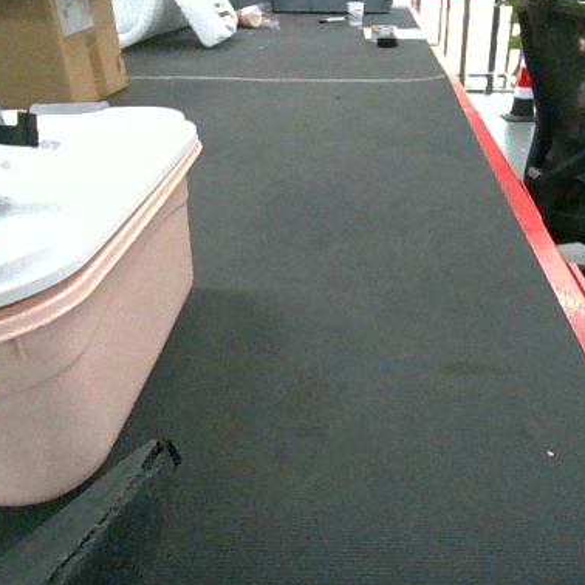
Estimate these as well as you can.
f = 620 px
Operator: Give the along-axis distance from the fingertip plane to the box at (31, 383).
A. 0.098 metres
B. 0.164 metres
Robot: B
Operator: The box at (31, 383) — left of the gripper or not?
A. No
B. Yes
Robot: B
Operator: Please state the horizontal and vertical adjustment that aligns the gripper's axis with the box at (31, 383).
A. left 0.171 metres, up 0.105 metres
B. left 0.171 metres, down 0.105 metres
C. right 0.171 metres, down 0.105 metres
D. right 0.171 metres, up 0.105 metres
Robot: B
